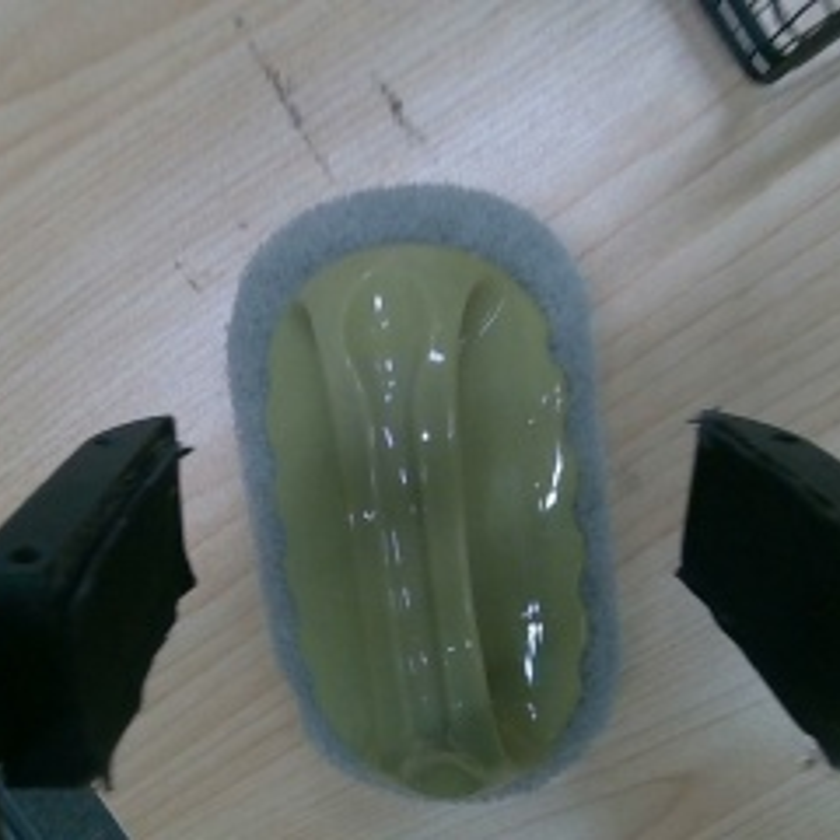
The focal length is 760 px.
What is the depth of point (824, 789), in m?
0.182
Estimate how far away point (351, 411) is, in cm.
14.5
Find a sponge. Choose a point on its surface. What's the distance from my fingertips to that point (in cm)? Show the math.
Where the fingertips would meet: pixel (422, 470), depth ~ 11.4 cm
Sponge: pixel (411, 348), depth ~ 14.1 cm
Forward = object depth - fingertip depth = 14.1 - 11.4 = 2.7 cm
Right of the fingertips ~ 0.0 cm
Down from the fingertips ~ -2.1 cm
Total distance = sqrt(forward**2 + right**2 + down**2) = sqrt(2.7**2 + 0.0**2 + (-2.1)**2) = 3.4 cm
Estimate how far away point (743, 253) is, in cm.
16.9
